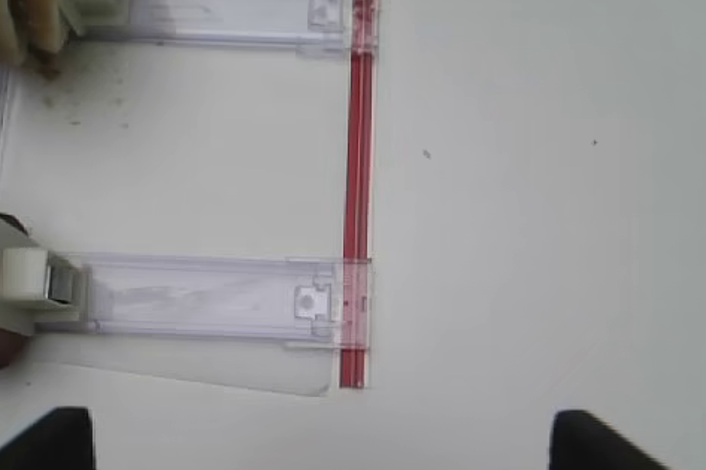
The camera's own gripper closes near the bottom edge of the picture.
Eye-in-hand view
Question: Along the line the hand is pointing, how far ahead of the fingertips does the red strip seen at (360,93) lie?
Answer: Roughly 9.3 inches ahead of the tips.

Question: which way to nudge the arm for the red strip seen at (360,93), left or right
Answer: My answer: right.

